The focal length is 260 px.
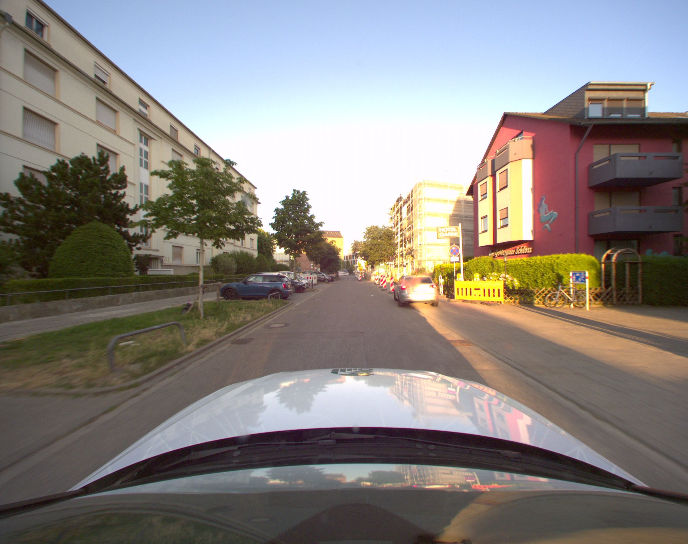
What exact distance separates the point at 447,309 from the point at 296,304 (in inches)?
282

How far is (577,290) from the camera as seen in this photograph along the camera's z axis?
1086cm

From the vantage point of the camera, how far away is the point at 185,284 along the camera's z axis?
1559 centimetres

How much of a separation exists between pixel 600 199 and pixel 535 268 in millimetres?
6989

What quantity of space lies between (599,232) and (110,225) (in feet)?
85.9

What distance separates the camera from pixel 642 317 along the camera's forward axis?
861 cm

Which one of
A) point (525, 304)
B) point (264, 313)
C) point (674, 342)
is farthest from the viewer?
point (525, 304)

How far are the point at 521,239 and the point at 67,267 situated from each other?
25.1m

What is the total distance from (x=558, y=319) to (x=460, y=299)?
15.6ft

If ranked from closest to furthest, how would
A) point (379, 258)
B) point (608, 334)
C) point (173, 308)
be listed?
1. point (608, 334)
2. point (173, 308)
3. point (379, 258)

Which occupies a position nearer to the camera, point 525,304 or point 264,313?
point 264,313

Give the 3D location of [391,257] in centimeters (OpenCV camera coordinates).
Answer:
(927, -280, 5635)

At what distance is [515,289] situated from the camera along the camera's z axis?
41.6ft

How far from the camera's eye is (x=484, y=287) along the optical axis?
12130mm

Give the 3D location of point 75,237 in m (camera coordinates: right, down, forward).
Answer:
(-12.38, -1.47, 11.66)

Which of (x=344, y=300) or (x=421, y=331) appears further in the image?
(x=344, y=300)

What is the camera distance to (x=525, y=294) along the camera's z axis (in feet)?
45.3

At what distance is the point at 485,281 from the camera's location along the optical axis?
1346 cm

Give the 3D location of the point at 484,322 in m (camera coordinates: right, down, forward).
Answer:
(4.19, 1.59, 7.92)

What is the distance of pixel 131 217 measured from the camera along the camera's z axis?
1398 cm

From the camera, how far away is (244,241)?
9631mm

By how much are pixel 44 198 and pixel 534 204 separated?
1073 inches

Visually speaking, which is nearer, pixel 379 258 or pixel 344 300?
pixel 344 300
